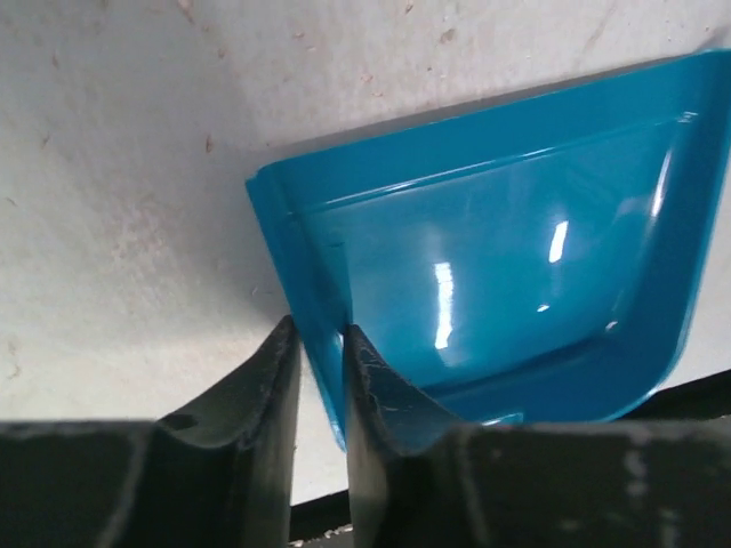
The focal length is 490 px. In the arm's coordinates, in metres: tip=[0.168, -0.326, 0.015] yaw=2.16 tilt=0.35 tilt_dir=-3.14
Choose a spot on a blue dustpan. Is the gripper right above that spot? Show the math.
Blue dustpan: at (491, 233)
Where the gripper would land: (318, 330)
Gap right in the picture ≈ 0.052 m
Gap up in the picture ≈ 0.028 m
Picture right, in the arm's axes = (cos(yaw), sin(yaw)) = (cos(2.16), sin(2.16)) = (-0.556, 0.831)
Picture up, in the arm's axes = (-sin(yaw), cos(yaw)) = (-0.831, -0.556)
Move = gap right × picture right + gap up × picture up = 0.052 × (-0.556, 0.831) + 0.028 × (-0.831, -0.556) = (-0.052, 0.028) m
New position = tip + move = (0.168, -0.326) + (-0.052, 0.028) = (0.116, -0.298) m
Length of the move = √((-0.052)² + 0.028²) = 0.059 m
Lined up (within 0.02 m)? 0.059 ≥ 0.02, so no
